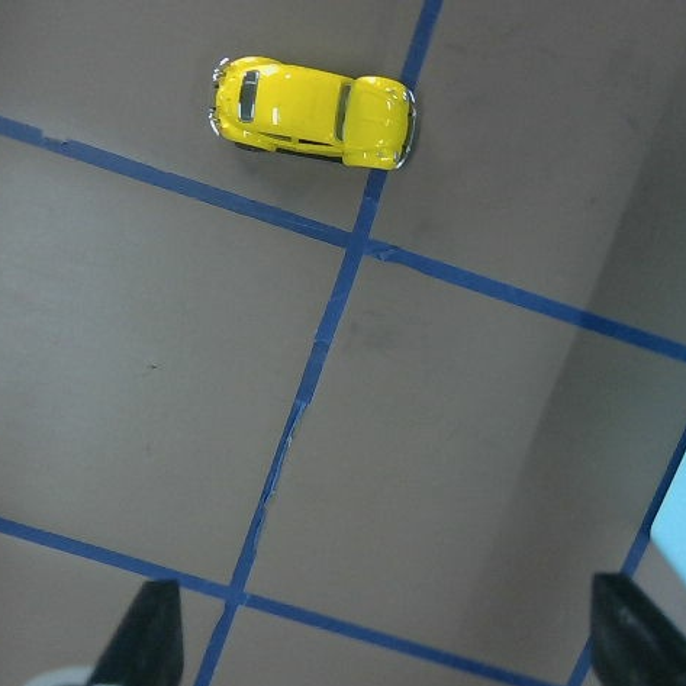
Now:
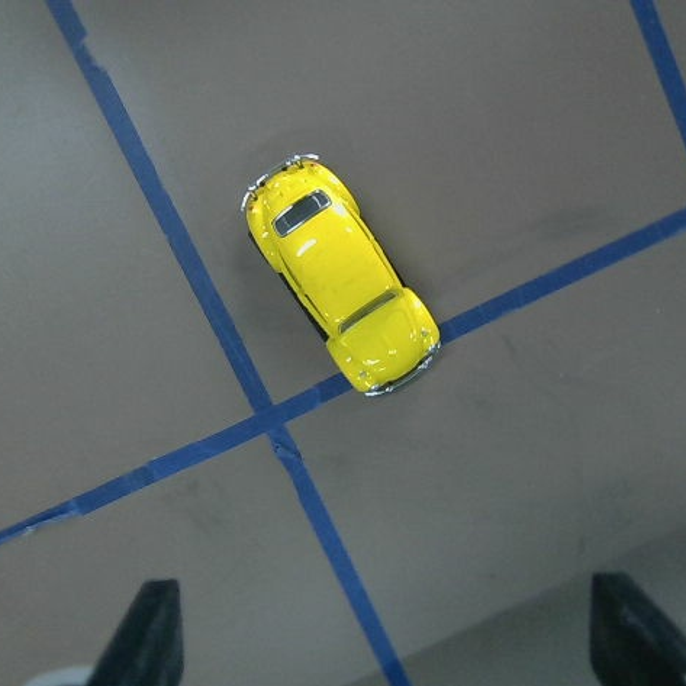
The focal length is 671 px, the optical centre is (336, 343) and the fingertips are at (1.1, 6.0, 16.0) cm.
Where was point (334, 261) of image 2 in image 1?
[295, 101]
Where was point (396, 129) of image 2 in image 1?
out of view
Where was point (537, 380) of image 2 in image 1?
[493, 56]
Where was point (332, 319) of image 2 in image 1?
[328, 137]
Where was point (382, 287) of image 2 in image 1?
[336, 87]
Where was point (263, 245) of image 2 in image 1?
[250, 141]
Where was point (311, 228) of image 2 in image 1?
[263, 98]
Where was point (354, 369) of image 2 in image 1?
[374, 156]
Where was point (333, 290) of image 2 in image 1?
[309, 117]
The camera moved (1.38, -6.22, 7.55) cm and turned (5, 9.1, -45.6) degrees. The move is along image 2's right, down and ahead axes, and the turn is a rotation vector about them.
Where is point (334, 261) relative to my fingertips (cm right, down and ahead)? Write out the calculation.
Same point in image 1: (295, 101)
Lens distortion: small
With the camera's turn undone = (295, 101) rotated by (-5, -9.1, 45.6) degrees = (360, 162)
Disparity in y = 162 - 261 = -99 px
Pixels from centre = 162 - 343 = -181 px
Depth = (focal length * move down - pixels from centre * move ahead) / disparity = (671 * (-6.22) - (-181) * 7.55) / (-99) = (-4173.62 - (-1366.55)) / (-99) = -2807.07 / (-99) = 28.4 cm
Right of the camera = (x - centre x) * depth / focal length = (334 - 336) * 28.4 / 671 = -0.1 cm
Down from the camera = (y - centre y) * depth / focal length = (261 - 343) * 28.4 / 671 = -3.5 cm
Offset = (right, down, depth) - fingertips = (-0.1, -3.5, 28.4) - (1.1, 6.0, 16.0) = (-1.2, -9.5, 12.4) cm
Is that point where the fingertips would close? no
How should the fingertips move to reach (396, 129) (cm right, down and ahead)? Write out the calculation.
Same point in image 1: out of view, so can't triangulate
Depth ~ 31.0 cm
Right of the camera = (x - centre x) * depth / focal length = (396 - 336) * 31.0 / 671 = 2.8 cm
Down from the camera = (y - centre y) * depth / focal length = (129 - 343) * 31.0 / 671 = -9.9 cm
Offset = (right, down, depth) - fingertips = (2.8, -9.9, 31.0) - (1.1, 6.0, 16.0) = (1.7, -15.9, 15.0) cm
Is that point where the fingertips would close? no
